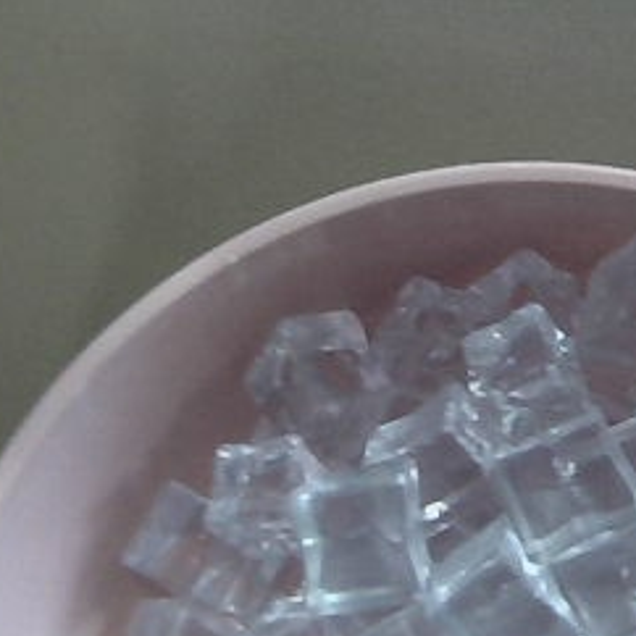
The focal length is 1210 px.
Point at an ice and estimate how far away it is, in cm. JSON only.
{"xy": [356, 516], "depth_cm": 23.2}
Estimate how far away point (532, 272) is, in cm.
24.7
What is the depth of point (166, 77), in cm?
29.6
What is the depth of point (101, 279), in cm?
29.5
